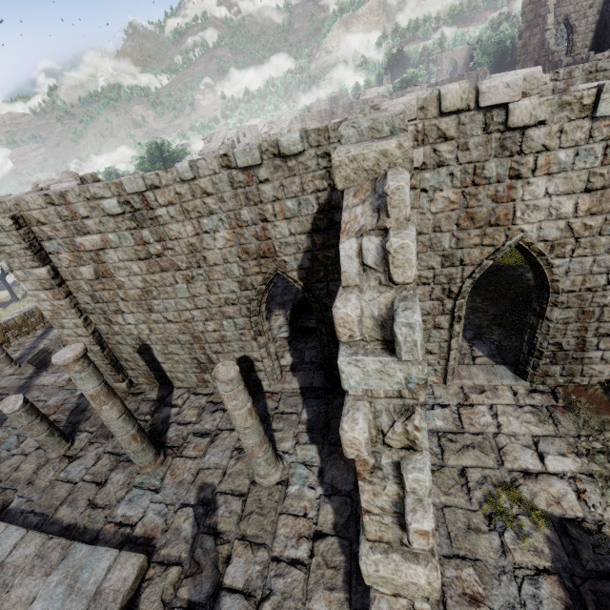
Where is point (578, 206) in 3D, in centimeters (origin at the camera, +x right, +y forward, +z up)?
(502, 561, 181)

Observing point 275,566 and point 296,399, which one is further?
point 296,399

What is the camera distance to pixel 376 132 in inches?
132

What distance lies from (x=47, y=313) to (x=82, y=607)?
309 inches

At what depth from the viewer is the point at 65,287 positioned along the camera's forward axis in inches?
362

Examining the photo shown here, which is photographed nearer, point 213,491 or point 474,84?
point 213,491

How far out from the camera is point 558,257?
6.19 meters

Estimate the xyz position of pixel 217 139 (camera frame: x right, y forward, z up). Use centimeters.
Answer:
(-1808, 6322, 3428)

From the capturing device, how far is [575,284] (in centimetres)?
643

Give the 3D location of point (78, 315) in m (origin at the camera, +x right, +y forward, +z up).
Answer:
(-7.09, 9.55, -0.31)

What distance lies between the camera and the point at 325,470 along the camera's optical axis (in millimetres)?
7234

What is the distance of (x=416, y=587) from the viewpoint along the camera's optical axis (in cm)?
300

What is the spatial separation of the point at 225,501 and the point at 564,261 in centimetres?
900

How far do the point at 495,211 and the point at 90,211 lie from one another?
940cm

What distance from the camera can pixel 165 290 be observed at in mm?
8703

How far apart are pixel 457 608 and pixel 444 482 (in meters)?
1.97

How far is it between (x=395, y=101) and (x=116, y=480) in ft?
35.8

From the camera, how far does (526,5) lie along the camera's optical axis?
757 inches

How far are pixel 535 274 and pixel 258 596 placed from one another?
842 cm

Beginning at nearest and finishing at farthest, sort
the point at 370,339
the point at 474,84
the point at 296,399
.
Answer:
1. the point at 370,339
2. the point at 296,399
3. the point at 474,84

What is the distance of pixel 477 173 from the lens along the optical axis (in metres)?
5.67

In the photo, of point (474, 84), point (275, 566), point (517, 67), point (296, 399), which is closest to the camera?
point (275, 566)

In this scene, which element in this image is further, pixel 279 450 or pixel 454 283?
pixel 279 450
